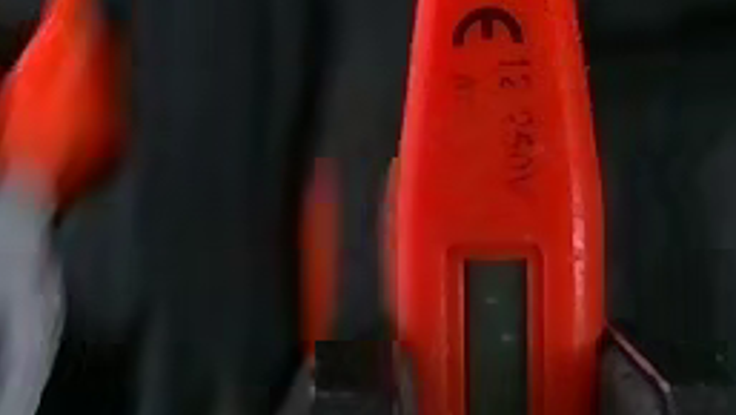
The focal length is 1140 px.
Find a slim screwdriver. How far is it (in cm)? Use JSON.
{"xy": [491, 267], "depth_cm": 9.1}
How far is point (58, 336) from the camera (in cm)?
17.9
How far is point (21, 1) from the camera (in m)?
0.196
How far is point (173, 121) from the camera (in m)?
0.176
